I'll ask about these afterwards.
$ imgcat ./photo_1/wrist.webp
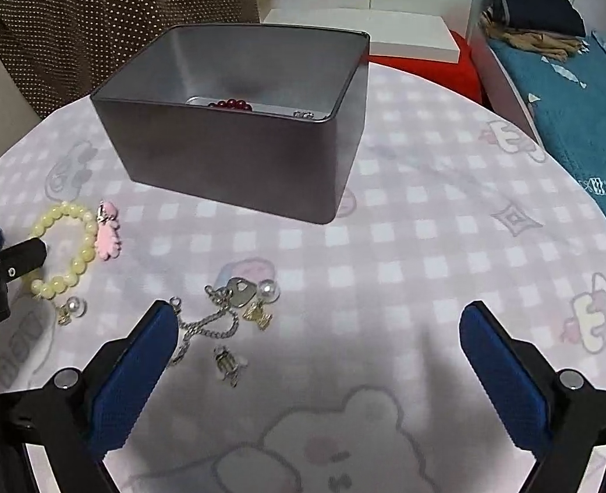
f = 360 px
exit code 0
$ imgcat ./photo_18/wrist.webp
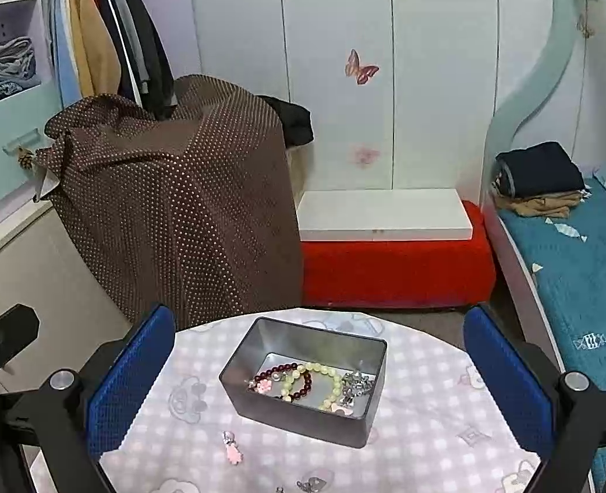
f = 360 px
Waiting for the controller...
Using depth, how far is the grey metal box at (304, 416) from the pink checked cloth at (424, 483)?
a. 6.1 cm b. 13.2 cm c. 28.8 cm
b
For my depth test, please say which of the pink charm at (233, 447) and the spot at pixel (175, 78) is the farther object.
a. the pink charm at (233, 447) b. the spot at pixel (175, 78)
b
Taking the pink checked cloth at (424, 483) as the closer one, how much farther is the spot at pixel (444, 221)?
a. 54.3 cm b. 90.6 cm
b
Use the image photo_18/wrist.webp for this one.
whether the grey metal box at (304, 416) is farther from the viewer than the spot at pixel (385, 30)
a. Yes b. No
b
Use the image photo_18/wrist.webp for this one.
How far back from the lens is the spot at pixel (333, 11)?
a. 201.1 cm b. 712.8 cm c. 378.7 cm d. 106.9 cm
d
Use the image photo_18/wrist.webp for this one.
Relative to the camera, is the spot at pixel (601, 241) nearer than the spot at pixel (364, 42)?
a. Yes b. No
a
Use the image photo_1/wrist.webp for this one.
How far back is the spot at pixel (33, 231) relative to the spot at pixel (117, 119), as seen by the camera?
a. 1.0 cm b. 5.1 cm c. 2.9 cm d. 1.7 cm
c
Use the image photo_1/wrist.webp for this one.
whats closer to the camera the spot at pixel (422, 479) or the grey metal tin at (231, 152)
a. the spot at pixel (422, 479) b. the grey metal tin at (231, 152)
a
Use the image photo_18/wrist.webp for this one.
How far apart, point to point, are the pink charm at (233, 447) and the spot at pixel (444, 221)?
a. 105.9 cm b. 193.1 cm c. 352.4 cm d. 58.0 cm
a
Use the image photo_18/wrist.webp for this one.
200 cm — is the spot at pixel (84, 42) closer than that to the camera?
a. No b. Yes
b
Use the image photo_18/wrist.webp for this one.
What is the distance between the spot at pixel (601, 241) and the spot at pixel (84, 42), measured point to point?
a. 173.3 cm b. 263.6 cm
a
